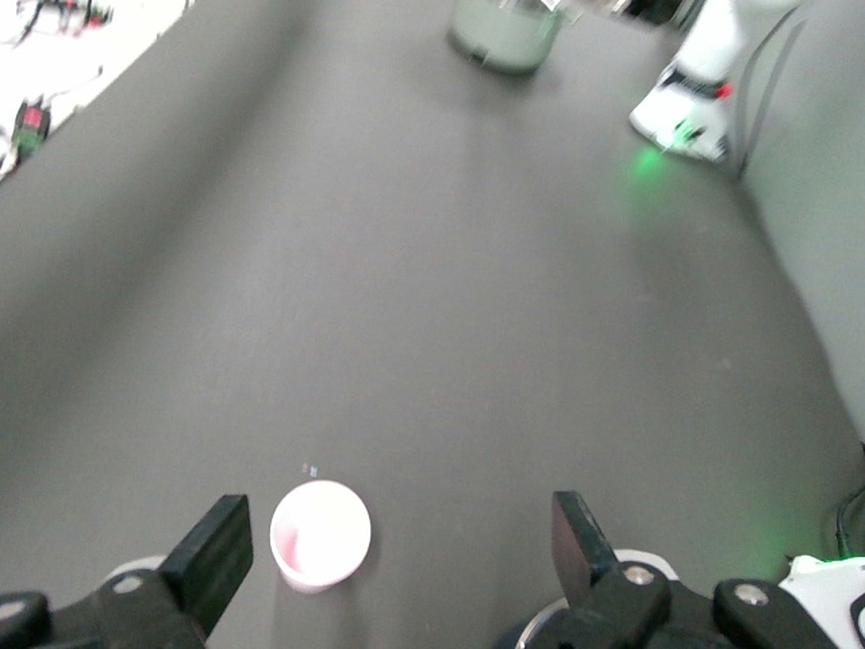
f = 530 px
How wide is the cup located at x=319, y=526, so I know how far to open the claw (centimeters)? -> 7.6 centimeters.
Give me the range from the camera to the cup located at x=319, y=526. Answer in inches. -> 16.9 inches.
